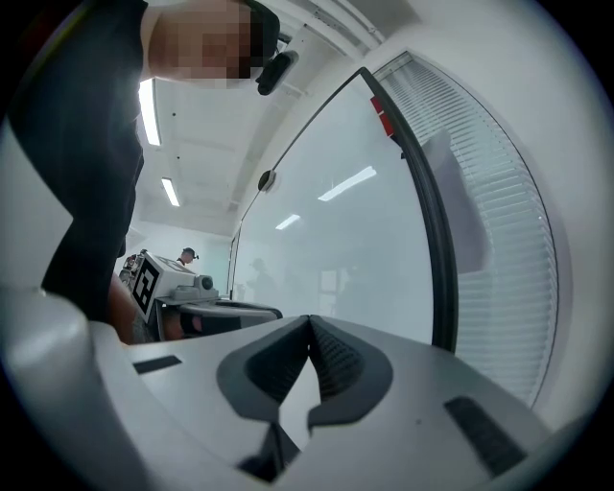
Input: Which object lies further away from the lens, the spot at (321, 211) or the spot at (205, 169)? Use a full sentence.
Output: In terms of distance to the camera, between the spot at (321, 211) and the spot at (205, 169) the larger belongs to the spot at (205, 169).
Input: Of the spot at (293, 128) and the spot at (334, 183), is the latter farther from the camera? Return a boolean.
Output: false
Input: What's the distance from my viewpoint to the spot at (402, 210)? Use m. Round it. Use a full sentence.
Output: The spot at (402, 210) lies at roughly 0.14 metres from the camera.
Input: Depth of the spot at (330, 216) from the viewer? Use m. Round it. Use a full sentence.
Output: In this image, the depth of the spot at (330, 216) is roughly 0.24 metres.
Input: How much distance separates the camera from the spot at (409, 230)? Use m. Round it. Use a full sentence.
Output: In this image, the depth of the spot at (409, 230) is roughly 0.13 metres.
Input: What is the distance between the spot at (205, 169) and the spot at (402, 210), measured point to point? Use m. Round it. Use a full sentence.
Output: Between the spot at (205, 169) and the spot at (402, 210), the distance is 3.84 metres.
